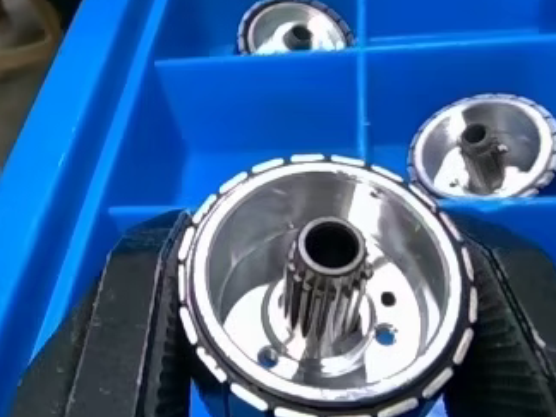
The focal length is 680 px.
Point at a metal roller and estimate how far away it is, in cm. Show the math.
Location: (330, 299)
Endpoints: (184, 332), (473, 288)
Span in pixels = √((473 − 184)² + (332 − 288)²) = 292 px
True span ≈ 3.3 cm
Distance = focal length × true span ÷ span in pixels = 680 × 3.3 ÷ 292 = 7.7 cm
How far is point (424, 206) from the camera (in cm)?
8.2
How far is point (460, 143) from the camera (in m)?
0.156
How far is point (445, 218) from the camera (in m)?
0.080
